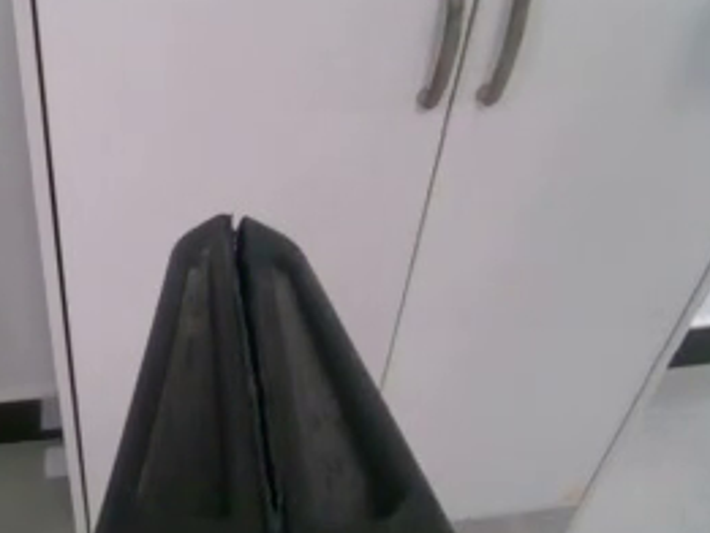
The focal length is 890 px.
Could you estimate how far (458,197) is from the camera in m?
0.678

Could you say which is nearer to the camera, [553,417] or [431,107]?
[431,107]

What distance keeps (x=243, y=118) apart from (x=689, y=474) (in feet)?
2.934

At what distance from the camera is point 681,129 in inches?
27.36

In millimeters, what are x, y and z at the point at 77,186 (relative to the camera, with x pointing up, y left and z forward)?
(51, 174, 542)

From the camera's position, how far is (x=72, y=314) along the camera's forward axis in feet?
2.190

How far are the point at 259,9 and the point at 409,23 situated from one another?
0.098 metres

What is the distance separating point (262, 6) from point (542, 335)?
423 mm

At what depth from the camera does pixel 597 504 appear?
116.2cm

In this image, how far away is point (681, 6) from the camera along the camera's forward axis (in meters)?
0.621

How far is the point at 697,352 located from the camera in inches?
54.23

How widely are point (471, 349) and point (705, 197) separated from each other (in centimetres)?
21.3

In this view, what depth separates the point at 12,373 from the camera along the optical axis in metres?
1.033

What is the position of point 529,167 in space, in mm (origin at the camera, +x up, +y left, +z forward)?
(71, -120, 681)

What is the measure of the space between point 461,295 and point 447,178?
0.130 metres

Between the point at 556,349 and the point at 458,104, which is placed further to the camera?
the point at 556,349

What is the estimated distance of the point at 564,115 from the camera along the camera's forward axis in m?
0.658

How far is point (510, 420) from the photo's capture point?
0.893 m

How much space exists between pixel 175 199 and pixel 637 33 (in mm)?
319

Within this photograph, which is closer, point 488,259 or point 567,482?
point 488,259

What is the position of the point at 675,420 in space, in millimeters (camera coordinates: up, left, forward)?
(-206, -416, 1289)
